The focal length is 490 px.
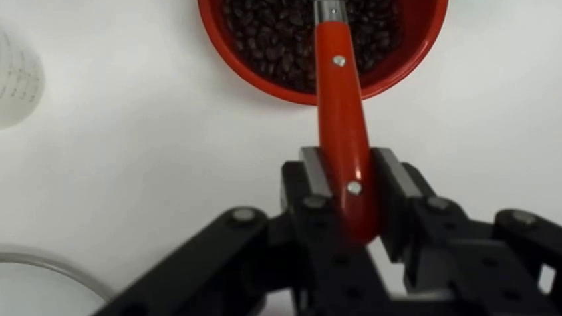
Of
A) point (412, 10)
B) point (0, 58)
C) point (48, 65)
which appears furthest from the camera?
point (48, 65)

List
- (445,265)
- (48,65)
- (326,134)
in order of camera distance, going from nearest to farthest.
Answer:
(445,265) < (326,134) < (48,65)

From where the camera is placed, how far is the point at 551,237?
120 mm

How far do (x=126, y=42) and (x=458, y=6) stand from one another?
0.845 ft

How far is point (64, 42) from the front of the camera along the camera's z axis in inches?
14.33

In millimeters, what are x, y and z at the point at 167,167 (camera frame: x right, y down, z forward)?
(-84, 7, 361)

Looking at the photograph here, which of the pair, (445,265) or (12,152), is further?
(12,152)

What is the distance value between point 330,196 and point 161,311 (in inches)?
2.35

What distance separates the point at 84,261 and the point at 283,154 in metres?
0.165

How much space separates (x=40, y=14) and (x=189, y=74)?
0.126 m

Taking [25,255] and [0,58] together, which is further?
[25,255]

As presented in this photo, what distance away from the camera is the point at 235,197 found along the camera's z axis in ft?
1.185

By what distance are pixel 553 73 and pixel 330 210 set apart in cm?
32.5

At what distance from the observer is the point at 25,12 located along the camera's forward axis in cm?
36.5

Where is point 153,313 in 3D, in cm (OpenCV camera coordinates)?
(-2.3, 2.8, 8.9)

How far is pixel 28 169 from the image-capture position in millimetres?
357

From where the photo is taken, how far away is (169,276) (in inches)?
3.89

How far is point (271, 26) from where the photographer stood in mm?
336

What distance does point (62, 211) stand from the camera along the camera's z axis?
0.356 metres

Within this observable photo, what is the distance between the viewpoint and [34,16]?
36.4 centimetres

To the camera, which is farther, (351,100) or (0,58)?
(0,58)

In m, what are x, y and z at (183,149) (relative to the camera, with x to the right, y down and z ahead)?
(-0.073, -0.007, 0.362)

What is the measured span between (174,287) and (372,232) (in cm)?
7.5
